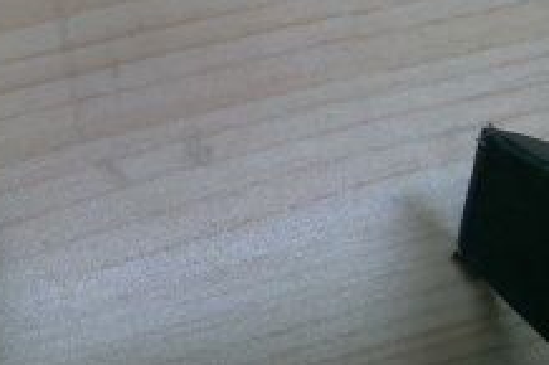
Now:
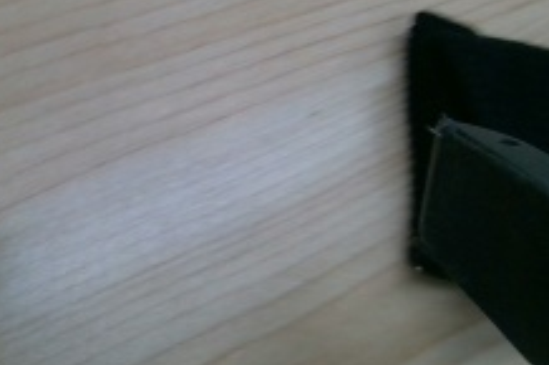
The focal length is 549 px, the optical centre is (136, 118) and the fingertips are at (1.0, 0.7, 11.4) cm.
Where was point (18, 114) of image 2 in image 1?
[253, 111]
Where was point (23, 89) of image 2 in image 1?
[259, 81]
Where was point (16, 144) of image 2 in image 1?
[254, 147]
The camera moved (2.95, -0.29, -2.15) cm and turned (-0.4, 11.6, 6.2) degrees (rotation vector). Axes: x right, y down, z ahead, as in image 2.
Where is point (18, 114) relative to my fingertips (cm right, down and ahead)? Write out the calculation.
Same point in image 1: (253, 111)
Lens distortion: small
With the camera's turn undone = (253, 111) rotated by (0.4, -11.6, -6.2) degrees = (139, 101)
Disparity in x = 139 − 18 = 121 px
Pixels from centre = 139 − 136 = 3 px
Depth = (focal length × move right − pixels from centre × move ahead) / disparity = (549 × 2.95 − 3 × (-2.15)) / 121 = (1619.55 − (-6.45)) / 121 = 1626 / 121 = 13.4 cm
Right of the camera = (x − centre x) × depth / focal length = (18 − 136) × 13.4 / 549 = -2.9 cm
Down from the camera = (y − centre y) × depth / focal length = (114 − 118) × 13.4 / 549 = -0.1 cm
Offset = (right, down, depth) − fingertips = (-2.9, -0.1, 13.4) − (1.0, 0.7, 11.4) = (-3.9, -0.8, 2.0) cm
Between the fingers? no
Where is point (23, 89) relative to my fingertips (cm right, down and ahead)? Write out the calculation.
Same point in image 1: (259, 81)
Lens distortion: small
With the camera's turn undone = (259, 81) rotated by (0.4, -11.6, -6.2) degrees = (141, 71)
Disparity in x = 141 − 23 = 118 px
Pixels from centre = 141 − 136 = 5 px
Depth = (focal length × move right − pixels from centre × move ahead) / disparity = (549 × 2.95 − 5 × (-2.15)) / 118 = (1619.55 − (-10.75)) / 118 = 1630.3 / 118 = 13.8 cm
Right of the camera = (x − centre x) × depth / focal length = (23 − 136) × 13.8 / 549 = -2.8 cm
Down from the camera = (y − centre y) × depth / focal length = (89 − 118) × 13.8 / 549 = -0.7 cm
Offset = (right, down, depth) − fingertips = (-2.8, -0.7, 13.8) − (1.0, 0.7, 11.4) = (-3.8, -1.4, 2.4) cm
Between the fingers? no
